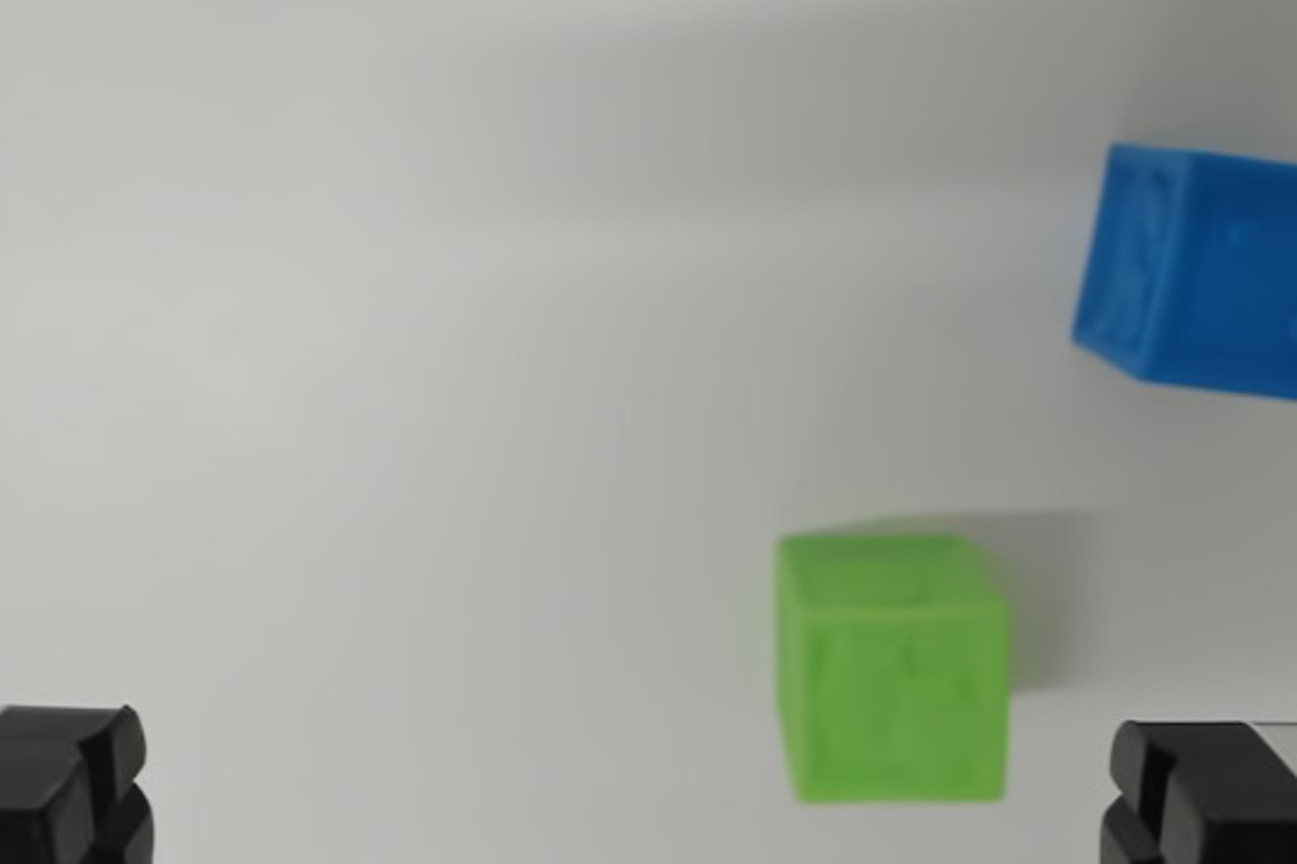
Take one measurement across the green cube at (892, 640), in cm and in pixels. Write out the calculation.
Actual size: about 7.4 cm
Edges: (892, 532), (892, 800)
Apparent size = 800 - 532 = 268 px
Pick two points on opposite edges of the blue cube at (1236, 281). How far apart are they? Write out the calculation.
Actual size: about 5.3 cm
Edges: (1221, 390), (1255, 158)
Apparent size = sqrt((1255 - 1221)^2 + (390 - 158)^2) = 234 px
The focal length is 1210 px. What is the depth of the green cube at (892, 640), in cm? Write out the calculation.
Distance from the camera = focal length * actual size / apparent size = 1210 * 7.4 / 268 = 33.4 cm
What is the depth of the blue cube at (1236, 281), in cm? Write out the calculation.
Distance from the camera = focal length * actual size / apparent size = 1210 * 5.3 / 234 = 27.4 cm
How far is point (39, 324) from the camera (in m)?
0.34
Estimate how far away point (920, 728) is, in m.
0.31
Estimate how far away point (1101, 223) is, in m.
0.33
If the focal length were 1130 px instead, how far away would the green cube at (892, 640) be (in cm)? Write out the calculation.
Distance from the camera = focal length * actual size / apparent size = 1130 * 7.4 / 268 = 31.2 cm
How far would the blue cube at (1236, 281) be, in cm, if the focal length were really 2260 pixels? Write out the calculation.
Distance from the camera = focal length * actual size / apparent size = 2260 * 5.3 / 234 = 51.2 cm
